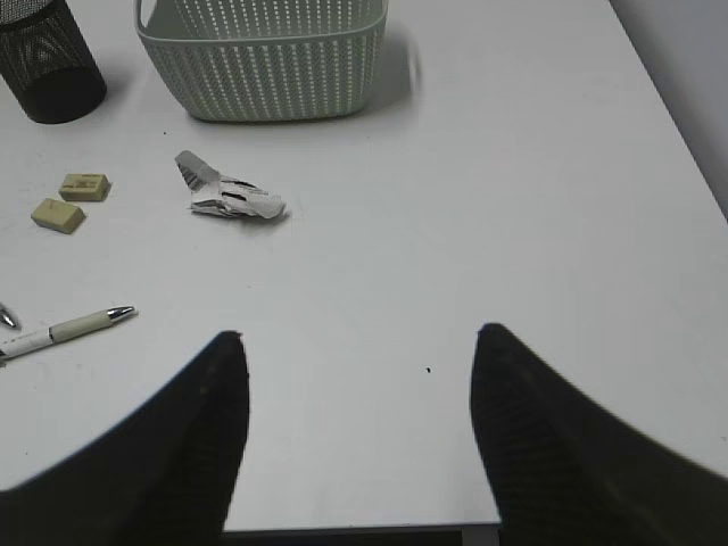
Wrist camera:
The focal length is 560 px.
| forward distance from the gripper tips along the gripper's pointing direction to the waste paper @ 226,196 | 31.6cm. |
| the waste paper @ 226,196 L/R of the jaws | Left. |
